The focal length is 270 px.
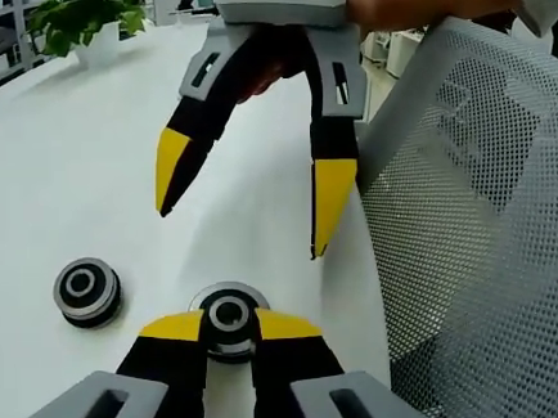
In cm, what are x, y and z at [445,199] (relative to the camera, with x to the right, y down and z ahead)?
(12.9, -0.4, 18.2)

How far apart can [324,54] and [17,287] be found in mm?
253

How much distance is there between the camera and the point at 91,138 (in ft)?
0.88

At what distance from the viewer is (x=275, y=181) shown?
0.777 ft

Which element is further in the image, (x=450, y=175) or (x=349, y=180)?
(x=450, y=175)

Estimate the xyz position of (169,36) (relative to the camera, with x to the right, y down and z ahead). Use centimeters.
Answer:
(-45.8, -74.9, 94.0)

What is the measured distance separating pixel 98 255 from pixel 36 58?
2750 mm

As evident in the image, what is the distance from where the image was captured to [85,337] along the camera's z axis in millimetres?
113

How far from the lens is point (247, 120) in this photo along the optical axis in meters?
0.32

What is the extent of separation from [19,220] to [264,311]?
22.9cm

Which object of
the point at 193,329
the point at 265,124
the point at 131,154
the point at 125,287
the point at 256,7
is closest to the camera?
the point at 193,329

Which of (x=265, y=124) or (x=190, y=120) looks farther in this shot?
(x=265, y=124)

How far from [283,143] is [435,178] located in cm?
16.0

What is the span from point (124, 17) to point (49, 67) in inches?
19.84

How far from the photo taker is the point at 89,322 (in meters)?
0.11

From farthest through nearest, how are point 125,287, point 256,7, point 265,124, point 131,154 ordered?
point 265,124 > point 131,154 > point 125,287 > point 256,7

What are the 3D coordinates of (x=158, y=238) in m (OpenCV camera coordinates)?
(-0.083, 0.022, 0.176)

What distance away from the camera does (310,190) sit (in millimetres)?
233

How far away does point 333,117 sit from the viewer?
0.13 m

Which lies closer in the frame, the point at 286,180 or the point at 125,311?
the point at 125,311

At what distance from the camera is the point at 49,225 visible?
16.4cm

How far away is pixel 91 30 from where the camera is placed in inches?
18.25

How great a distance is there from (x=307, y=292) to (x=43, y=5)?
891 mm
